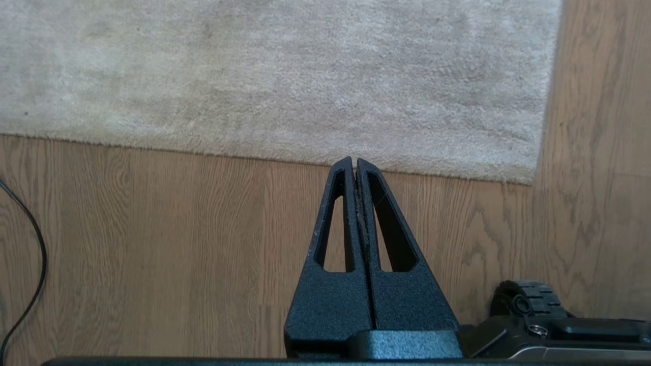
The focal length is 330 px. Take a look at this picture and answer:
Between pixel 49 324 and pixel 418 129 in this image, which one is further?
pixel 49 324

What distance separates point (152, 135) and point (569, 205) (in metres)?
0.78

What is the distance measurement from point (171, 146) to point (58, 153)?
0.715ft

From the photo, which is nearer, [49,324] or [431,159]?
[431,159]

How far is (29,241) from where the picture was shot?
64.3 cm

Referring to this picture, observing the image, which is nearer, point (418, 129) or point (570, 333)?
point (570, 333)

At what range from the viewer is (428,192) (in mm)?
605

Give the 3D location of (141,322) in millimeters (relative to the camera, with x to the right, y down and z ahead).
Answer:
(-363, 264, 647)

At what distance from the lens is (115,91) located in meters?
0.59

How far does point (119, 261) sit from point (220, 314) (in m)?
0.23

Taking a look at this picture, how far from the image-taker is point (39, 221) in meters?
0.64

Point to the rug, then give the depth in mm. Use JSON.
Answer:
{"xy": [285, 76], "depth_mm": 583}

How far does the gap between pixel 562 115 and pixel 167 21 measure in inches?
28.48

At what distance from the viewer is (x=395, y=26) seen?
1.874ft

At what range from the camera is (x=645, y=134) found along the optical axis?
58.5cm

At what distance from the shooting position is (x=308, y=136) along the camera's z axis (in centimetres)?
59.3

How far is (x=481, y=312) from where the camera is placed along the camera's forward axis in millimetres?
621

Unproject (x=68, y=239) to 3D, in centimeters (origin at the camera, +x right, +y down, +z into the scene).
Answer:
(-50.2, 10.0, 64.2)
